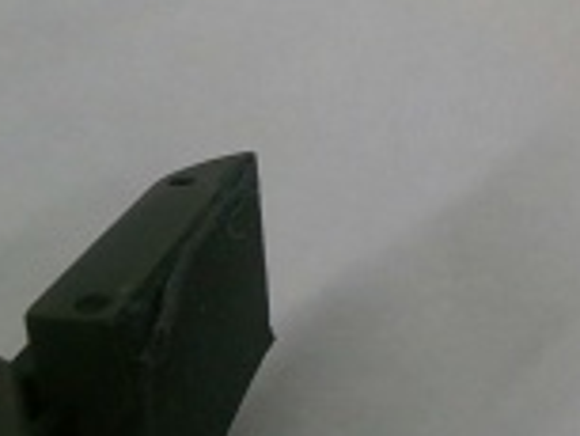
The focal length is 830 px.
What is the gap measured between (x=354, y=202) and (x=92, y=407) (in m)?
0.079

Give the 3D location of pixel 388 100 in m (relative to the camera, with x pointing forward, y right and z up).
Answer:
(0.153, 0.019, 0.022)

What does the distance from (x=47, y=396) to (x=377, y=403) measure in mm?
67

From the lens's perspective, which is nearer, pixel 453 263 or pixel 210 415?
pixel 210 415

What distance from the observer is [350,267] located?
0.138 m

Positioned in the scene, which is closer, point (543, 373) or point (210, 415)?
point (210, 415)

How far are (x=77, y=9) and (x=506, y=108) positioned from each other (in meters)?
0.080

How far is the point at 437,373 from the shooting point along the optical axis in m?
0.131

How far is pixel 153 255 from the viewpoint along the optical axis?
0.077 metres

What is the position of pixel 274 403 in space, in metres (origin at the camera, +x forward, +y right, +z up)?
(0.128, -0.002, -0.028)

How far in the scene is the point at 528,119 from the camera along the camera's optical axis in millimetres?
154

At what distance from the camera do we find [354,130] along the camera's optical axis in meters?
0.150

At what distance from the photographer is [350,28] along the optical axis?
16.0cm

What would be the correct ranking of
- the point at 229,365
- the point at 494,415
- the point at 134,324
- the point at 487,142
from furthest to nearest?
the point at 487,142 > the point at 494,415 > the point at 229,365 > the point at 134,324

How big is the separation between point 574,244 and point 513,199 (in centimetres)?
1.4

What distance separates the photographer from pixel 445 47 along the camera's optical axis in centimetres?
16.0

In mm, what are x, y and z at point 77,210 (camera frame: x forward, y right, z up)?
(140, -32, 1)

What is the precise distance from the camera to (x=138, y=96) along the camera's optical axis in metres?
0.150

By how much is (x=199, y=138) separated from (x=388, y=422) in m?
0.058

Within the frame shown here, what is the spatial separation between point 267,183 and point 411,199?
25 mm

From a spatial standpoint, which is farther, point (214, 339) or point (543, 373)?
point (543, 373)

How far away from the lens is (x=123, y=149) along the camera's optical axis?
5.72 inches

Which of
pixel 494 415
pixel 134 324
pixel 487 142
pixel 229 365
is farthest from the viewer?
pixel 487 142
